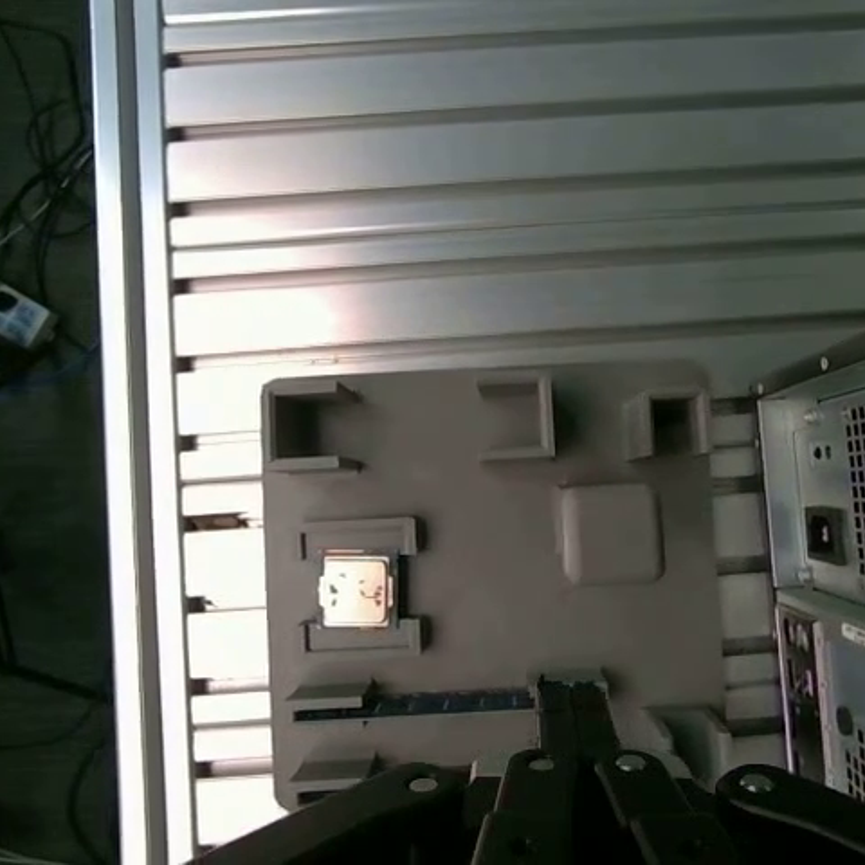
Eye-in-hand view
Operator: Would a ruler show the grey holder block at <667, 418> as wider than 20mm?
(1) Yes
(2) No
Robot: (1)
